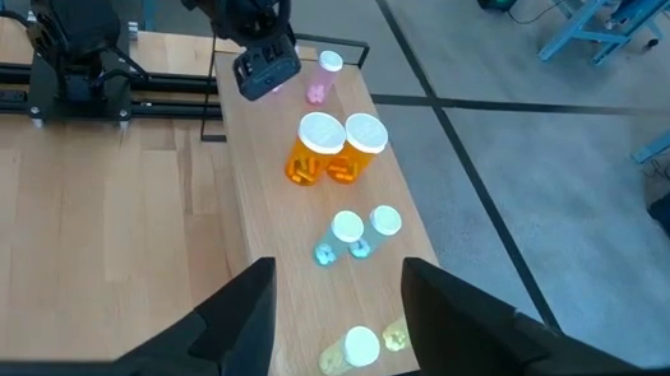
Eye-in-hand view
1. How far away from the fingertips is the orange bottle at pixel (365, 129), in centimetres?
roughly 32.5 centimetres
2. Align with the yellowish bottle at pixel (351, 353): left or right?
right
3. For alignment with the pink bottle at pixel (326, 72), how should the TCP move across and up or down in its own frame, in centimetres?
right by 2.3 centimetres; up by 3.7 centimetres
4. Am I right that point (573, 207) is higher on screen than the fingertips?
yes
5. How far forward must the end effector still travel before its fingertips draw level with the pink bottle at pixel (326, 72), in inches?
roughly 15.5 inches
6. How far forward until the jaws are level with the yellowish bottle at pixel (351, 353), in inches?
roughly 5.5 inches
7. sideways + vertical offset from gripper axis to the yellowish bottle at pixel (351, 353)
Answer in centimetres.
right by 2.8 centimetres; down by 14.1 centimetres
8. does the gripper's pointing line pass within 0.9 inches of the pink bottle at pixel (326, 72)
no
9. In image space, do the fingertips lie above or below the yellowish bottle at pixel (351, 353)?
above
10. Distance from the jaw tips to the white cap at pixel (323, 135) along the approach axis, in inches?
roughly 11.6 inches
